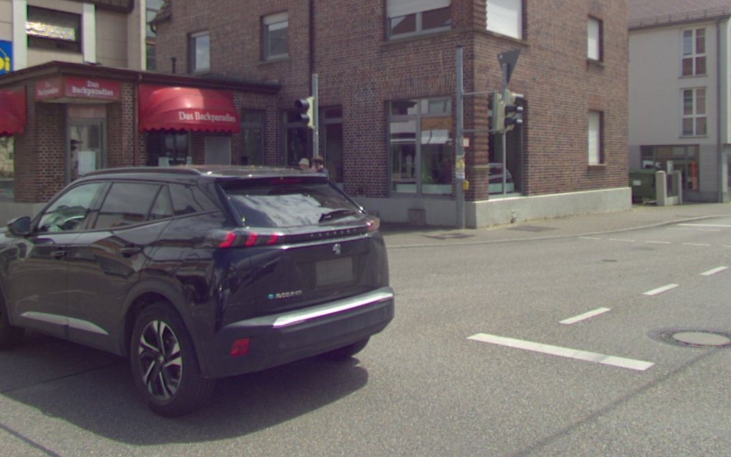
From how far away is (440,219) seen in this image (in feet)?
13.7

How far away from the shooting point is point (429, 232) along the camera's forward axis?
3.93 metres

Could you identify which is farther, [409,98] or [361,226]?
[409,98]

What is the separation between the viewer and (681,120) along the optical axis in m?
30.3

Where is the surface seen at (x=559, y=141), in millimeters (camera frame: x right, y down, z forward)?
(5603, -2442, 19229)

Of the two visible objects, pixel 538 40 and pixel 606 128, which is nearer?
pixel 538 40

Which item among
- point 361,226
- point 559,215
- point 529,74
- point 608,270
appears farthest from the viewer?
point 559,215

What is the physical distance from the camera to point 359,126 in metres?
17.8

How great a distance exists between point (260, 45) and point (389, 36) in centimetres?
505

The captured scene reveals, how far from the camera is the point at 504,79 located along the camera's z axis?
1665 centimetres

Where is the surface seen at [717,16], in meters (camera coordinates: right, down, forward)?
(15.29, -8.96, 28.66)

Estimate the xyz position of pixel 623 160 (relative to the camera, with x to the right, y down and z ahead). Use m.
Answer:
(8.96, -2.31, 23.27)

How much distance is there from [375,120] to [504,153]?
3.46m

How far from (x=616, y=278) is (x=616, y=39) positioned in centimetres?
1598

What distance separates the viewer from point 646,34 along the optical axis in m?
30.7

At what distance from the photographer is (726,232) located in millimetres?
15646

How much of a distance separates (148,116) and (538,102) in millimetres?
10361

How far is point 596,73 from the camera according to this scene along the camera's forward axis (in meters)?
21.2

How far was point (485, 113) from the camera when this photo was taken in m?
16.0

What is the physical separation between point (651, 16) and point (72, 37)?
27483 millimetres

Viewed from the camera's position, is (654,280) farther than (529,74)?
No

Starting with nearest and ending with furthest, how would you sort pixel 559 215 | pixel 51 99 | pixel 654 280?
pixel 654 280 → pixel 51 99 → pixel 559 215

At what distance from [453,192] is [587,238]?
3.26 metres
